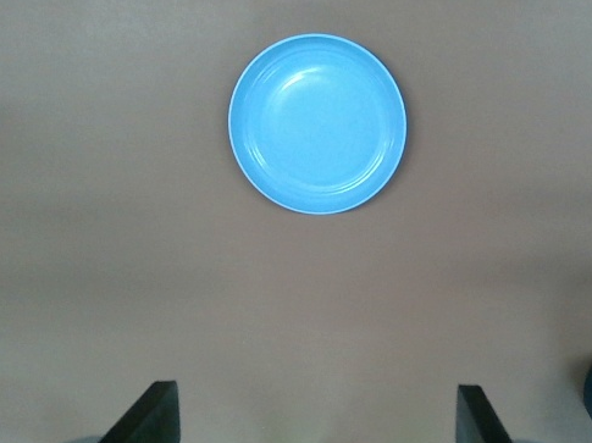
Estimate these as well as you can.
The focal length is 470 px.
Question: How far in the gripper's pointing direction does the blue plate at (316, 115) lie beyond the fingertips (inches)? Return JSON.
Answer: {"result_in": 15.5}

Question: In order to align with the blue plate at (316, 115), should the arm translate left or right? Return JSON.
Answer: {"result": "left"}

